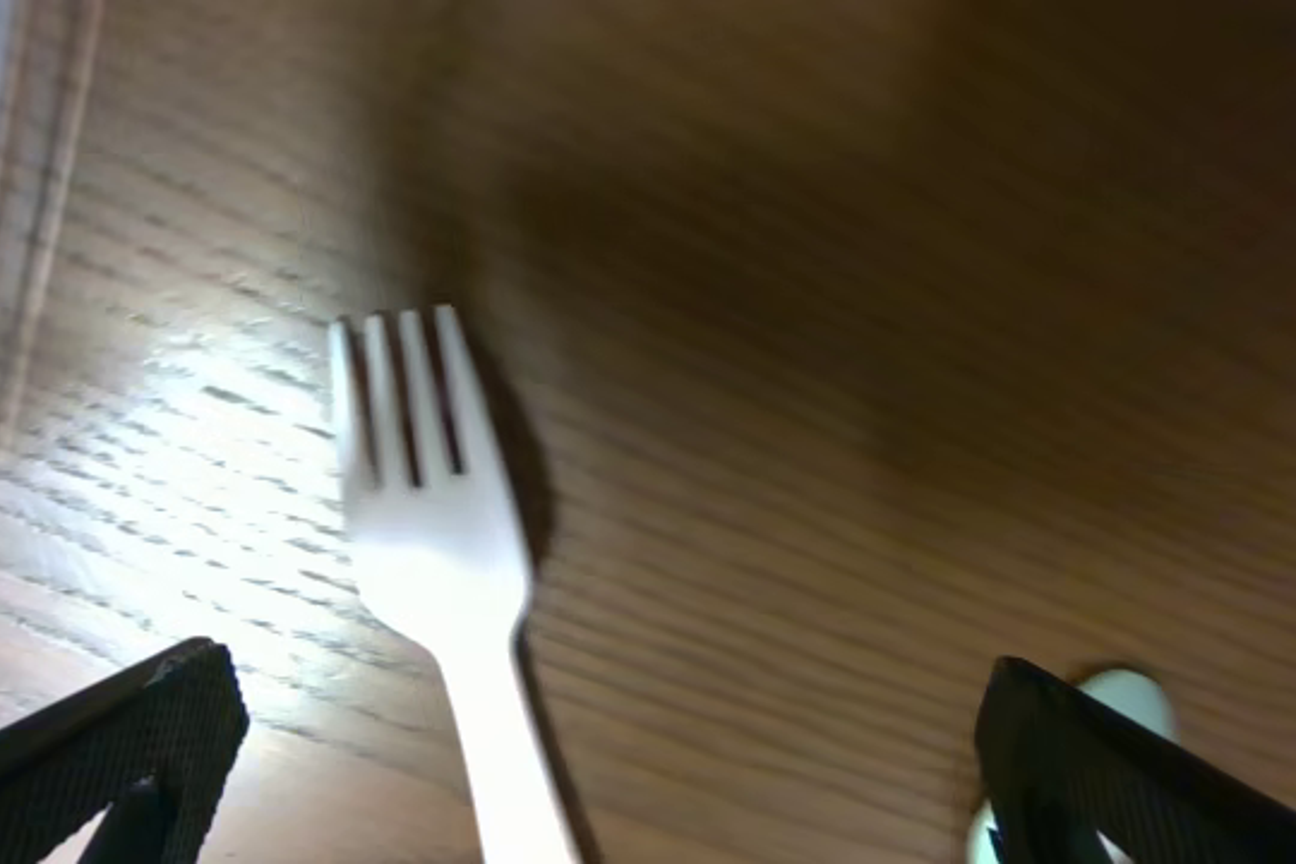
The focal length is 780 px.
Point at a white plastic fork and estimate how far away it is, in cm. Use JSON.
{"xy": [442, 560], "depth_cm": 12.0}
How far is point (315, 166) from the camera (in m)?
0.105
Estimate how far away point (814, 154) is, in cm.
10.9
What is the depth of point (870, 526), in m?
0.132
